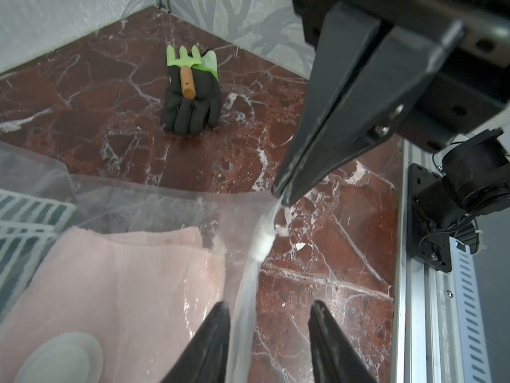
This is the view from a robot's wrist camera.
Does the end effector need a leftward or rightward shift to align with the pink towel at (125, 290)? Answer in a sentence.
In this image, the pink towel at (125, 290) sits on the gripper's left.
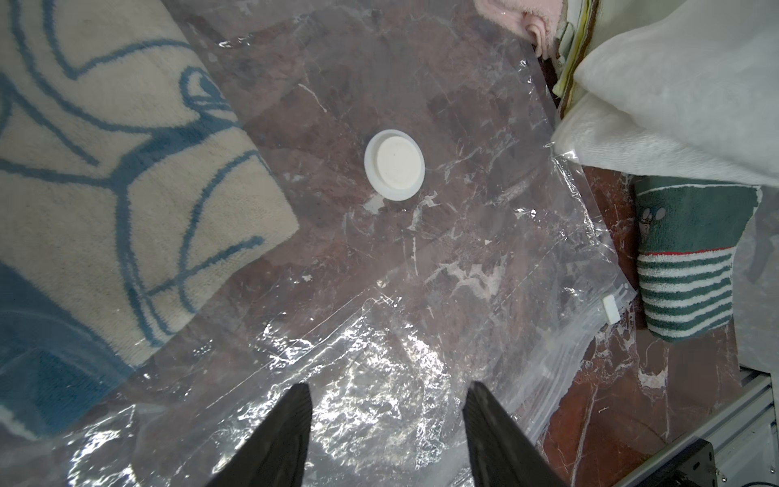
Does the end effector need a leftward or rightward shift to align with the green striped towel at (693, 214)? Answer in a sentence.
In this image, the green striped towel at (693, 214) sits on the gripper's right.
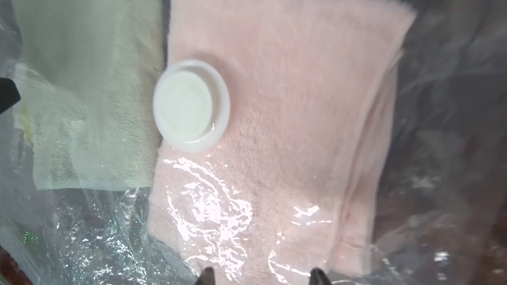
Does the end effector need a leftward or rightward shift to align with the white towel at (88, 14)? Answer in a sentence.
In this image, the white towel at (88, 14) sits on the gripper's left.
